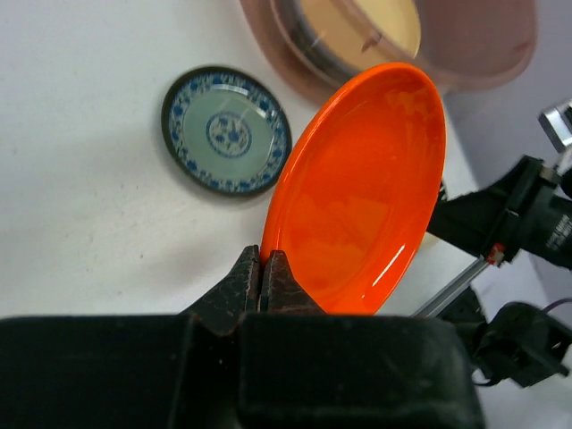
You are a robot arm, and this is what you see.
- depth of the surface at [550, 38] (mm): 508
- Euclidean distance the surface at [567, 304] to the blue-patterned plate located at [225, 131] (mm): 678
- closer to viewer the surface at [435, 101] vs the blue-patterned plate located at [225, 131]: surface at [435, 101]
